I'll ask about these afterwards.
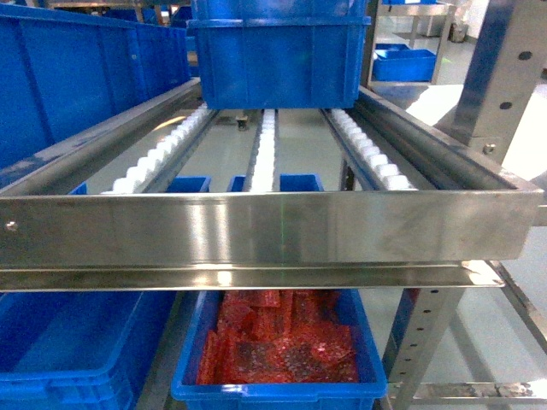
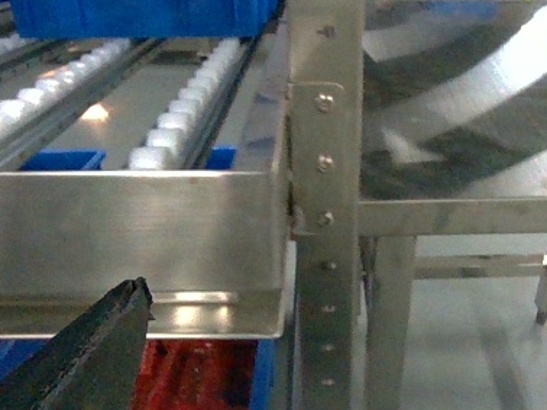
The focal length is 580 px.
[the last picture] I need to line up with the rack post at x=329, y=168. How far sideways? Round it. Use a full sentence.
The lateral move that lines the hand up with the rack post at x=329, y=168 is 1 centimetre left.
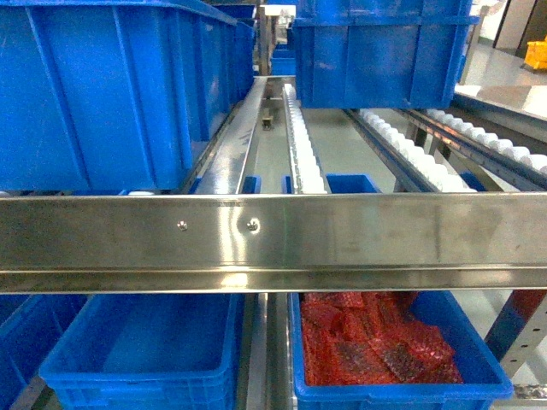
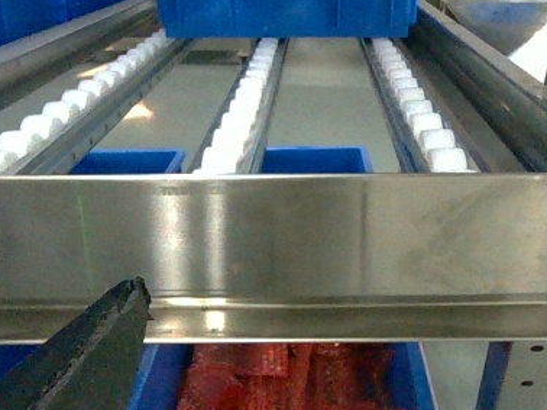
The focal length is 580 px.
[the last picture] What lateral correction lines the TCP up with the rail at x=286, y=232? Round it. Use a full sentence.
The lateral offset of the rail at x=286, y=232 from the gripper fingertips is 3 centimetres left.
